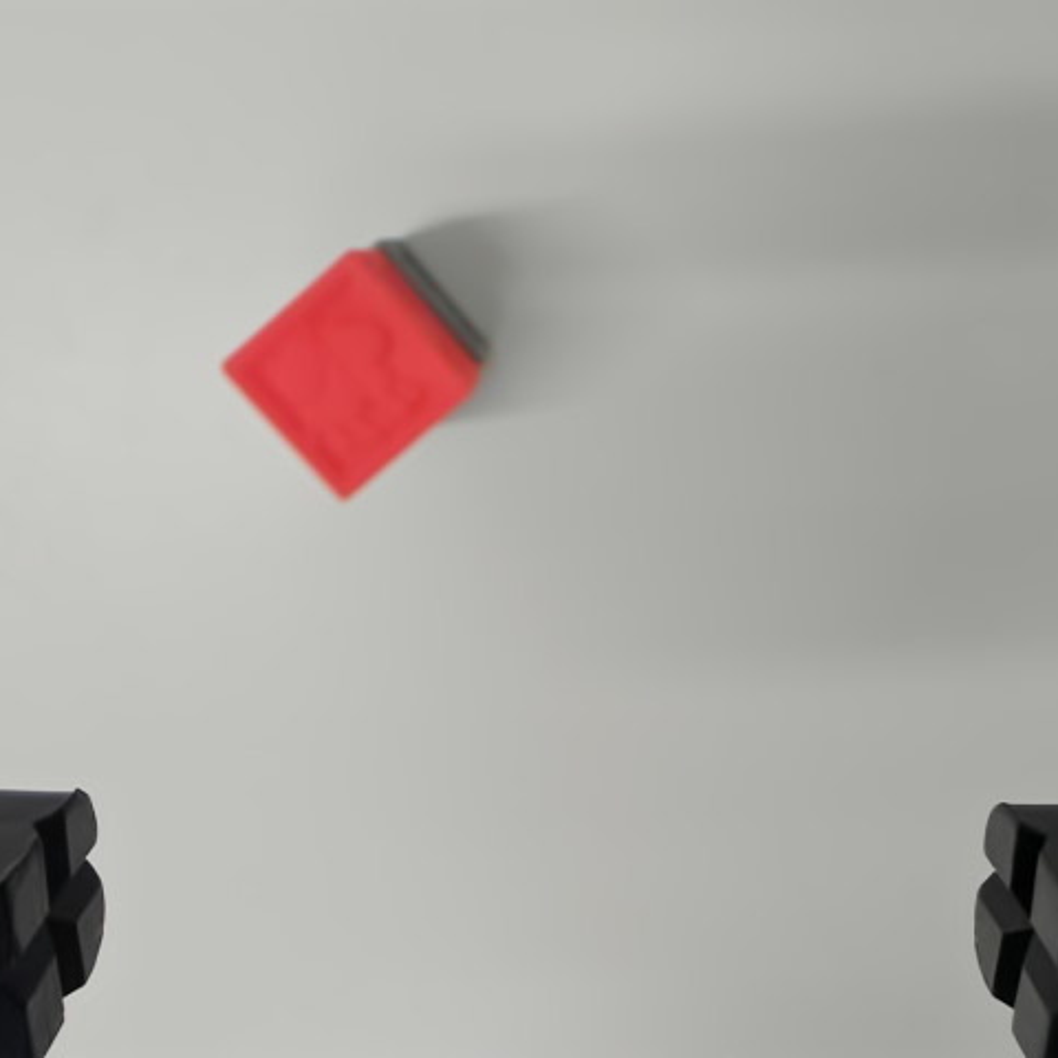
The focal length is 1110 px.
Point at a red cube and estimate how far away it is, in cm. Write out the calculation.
Pixel: (371, 358)
Edges: (303, 295), (425, 431)
Span in the image = sqrt((425 - 303)^2 + (431 - 295)^2) = 183 px
Physical span ≈ 5.4 cm
Depth = focal length * physical span / span in the image = 1110 * 5.4 / 183 = 32.8 cm
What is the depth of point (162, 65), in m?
0.413
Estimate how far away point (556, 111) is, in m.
0.415
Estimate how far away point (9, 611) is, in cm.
46.7
